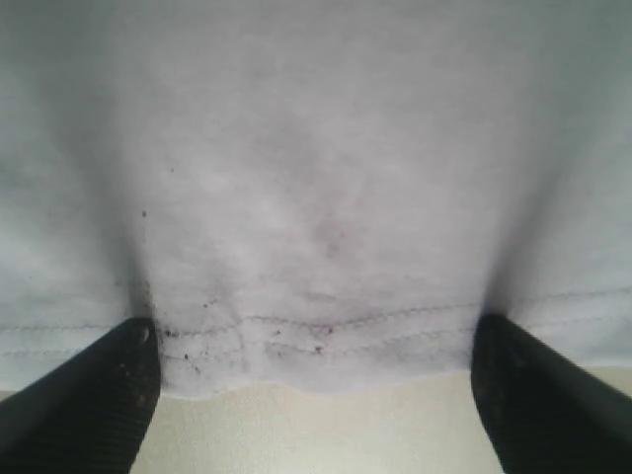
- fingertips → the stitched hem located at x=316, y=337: 0.4 centimeters
